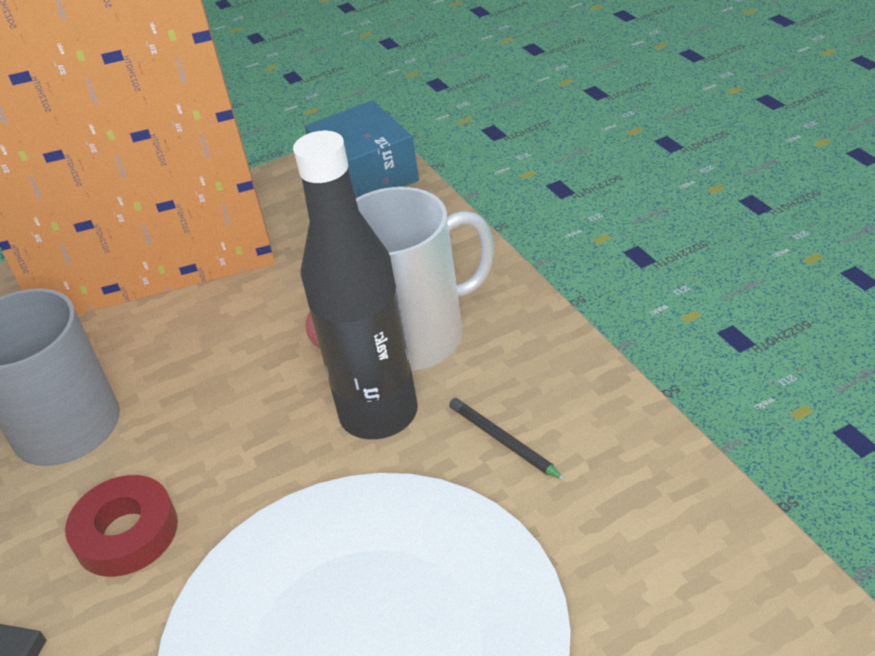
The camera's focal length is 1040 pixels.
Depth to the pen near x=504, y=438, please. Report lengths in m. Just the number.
0.726
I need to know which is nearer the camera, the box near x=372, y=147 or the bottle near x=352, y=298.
bottle
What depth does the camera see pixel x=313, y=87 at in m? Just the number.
2.632
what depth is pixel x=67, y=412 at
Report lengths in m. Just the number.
0.744
